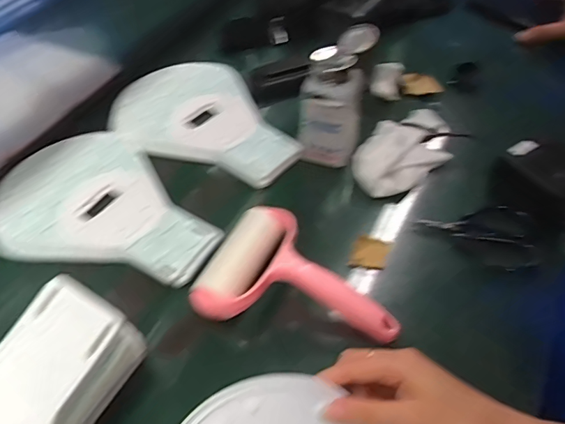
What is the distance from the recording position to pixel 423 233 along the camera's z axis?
486 mm

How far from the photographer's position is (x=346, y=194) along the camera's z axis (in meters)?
0.623

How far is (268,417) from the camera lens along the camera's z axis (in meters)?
0.323

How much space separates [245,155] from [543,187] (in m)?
0.319

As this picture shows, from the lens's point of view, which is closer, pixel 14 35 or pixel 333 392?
pixel 333 392

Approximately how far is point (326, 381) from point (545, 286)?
34.5 cm

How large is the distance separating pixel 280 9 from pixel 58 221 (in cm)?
47.5

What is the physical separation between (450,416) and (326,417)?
0.270ft

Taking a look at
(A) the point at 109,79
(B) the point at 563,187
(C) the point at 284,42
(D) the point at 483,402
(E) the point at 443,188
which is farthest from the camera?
(C) the point at 284,42

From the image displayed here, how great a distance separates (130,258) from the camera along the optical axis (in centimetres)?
47.0

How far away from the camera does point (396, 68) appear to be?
2.006 feet

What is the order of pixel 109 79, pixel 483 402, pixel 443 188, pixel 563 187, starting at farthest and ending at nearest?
1. pixel 109 79
2. pixel 443 188
3. pixel 563 187
4. pixel 483 402

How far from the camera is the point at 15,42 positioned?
2.405ft

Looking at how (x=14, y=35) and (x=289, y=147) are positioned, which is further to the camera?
(x=14, y=35)

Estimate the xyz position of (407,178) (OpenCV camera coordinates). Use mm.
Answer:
(138, -38, 521)

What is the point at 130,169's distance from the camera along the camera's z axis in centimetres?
54.4

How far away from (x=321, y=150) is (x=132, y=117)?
0.250 metres

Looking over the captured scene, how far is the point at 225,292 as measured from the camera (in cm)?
40.9

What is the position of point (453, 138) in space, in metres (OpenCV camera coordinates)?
(0.199, -0.086, 0.547)

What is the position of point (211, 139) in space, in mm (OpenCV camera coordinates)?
(-87, -88, 575)

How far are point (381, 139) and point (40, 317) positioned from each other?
0.394 metres

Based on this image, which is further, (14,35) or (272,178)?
(14,35)

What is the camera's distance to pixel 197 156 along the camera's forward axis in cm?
56.1
